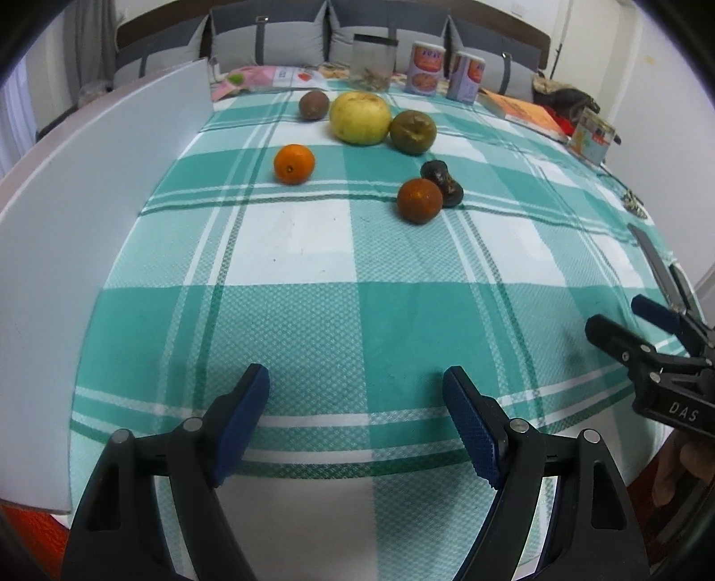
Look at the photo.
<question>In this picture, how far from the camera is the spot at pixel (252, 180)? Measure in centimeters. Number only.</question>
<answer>20.8</answer>
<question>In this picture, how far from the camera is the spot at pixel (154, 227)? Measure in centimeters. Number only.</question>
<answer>17.0</answer>
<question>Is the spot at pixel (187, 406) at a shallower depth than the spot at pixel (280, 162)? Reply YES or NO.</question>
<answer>YES.</answer>
